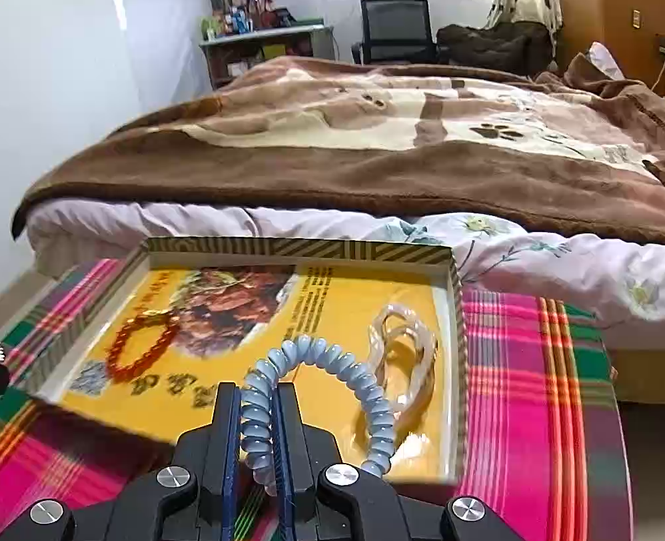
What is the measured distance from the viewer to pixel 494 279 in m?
0.507

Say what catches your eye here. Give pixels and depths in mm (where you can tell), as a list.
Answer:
- tray (302,246): 401 mm
- pale blue spiral hair tie (322,373)

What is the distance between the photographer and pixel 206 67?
2282mm

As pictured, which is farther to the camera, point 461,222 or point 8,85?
point 8,85

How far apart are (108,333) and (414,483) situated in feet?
0.996

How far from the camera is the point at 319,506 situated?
0.072 meters

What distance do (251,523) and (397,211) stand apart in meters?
0.491

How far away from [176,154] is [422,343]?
28.25 inches

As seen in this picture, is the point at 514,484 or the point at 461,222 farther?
the point at 461,222

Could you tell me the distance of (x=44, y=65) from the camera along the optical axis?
1177 mm

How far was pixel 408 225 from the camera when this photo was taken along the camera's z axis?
0.569 metres

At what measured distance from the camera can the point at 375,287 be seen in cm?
38.1

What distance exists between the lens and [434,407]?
0.270 metres

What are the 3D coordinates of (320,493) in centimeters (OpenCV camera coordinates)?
(-0.1, 4.5, 7.4)

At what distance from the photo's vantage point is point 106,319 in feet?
1.165

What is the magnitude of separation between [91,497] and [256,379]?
20.2cm

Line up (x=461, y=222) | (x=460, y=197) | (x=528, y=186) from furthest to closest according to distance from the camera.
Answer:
1. (x=528, y=186)
2. (x=460, y=197)
3. (x=461, y=222)

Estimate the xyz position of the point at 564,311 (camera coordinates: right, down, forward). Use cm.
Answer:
(22.2, 3.5, 34.2)
